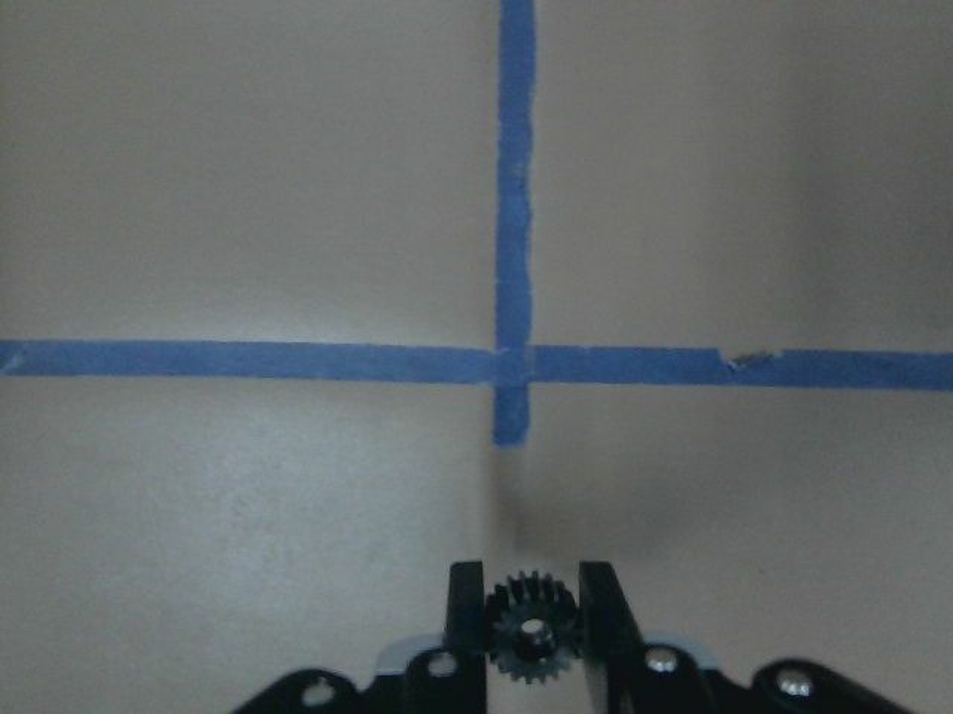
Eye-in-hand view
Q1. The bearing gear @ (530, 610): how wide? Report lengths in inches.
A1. Close to 0.7 in.

